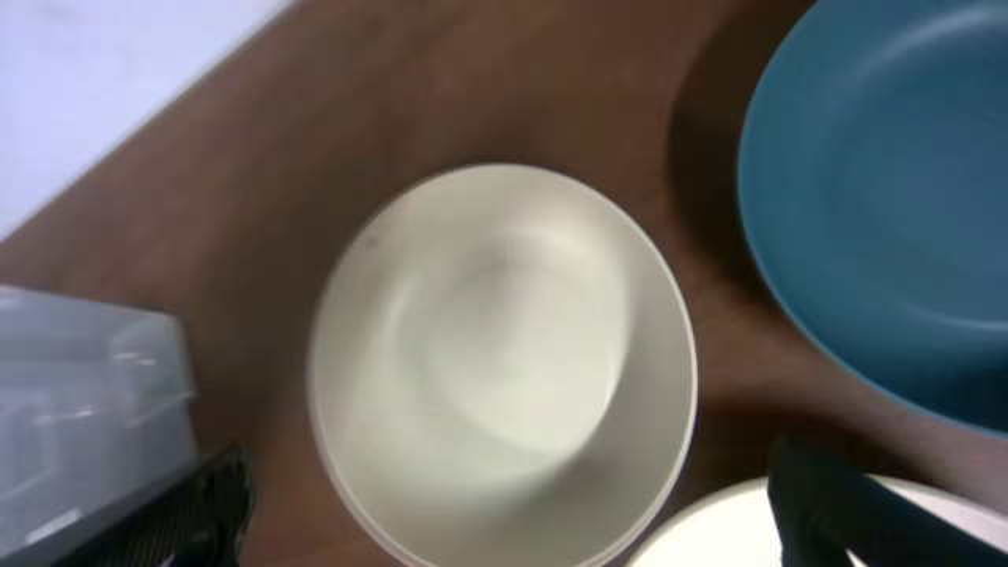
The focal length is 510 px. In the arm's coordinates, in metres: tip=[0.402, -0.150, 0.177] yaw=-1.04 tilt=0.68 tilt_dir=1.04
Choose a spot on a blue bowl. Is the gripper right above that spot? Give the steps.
Blue bowl: pixel (873, 158)
Where the gripper would land: (629, 403)
Gap right in the image ≈ 0.113 m
Gap up in the image ≈ 0.112 m
Image right, in the arm's axes = (cos(yaw), sin(yaw)) = (cos(-1.04), sin(-1.04)) = (0.506, -0.862)
Image up, in the arm's axes = (-sin(yaw), cos(yaw)) = (0.862, 0.506)
Move = gap right * image right + gap up * image up = 0.113 * (0.506, -0.862) + 0.112 * (0.862, 0.506) = (0.154, -0.041) m
New position = tip + move = (0.402, -0.150) + (0.154, -0.041) = (0.556, -0.191) m
Length of the move = sqrt(0.154^2 + (-0.041)^2) = 0.159 m
Lined up (within 0.02 m)? 0.159 >= 0.02, so no
